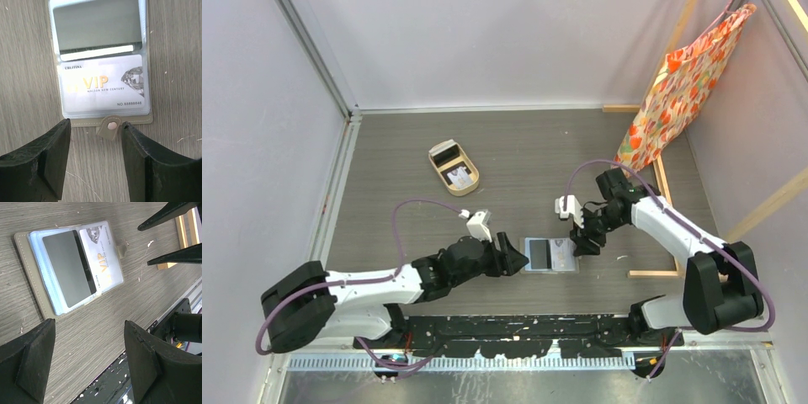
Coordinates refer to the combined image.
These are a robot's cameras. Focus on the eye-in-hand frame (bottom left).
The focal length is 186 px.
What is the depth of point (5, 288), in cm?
18.7
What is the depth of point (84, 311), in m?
0.257
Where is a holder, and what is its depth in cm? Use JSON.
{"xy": [35, 290], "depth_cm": 20.3}
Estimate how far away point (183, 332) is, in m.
0.392
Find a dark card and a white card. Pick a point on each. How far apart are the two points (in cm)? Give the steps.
Dark card: at (66, 268), depth: about 22.3 cm
White card: at (101, 255), depth: about 26.2 cm
Gap across the image: about 5.1 cm
Depth gap = 26.2 - 22.3 = 3.9 cm
Total distance = sqrt(gap across the image^2 + depth gap^2) = sqrt(5.1^2 + 3.9^2) = 6.4 cm
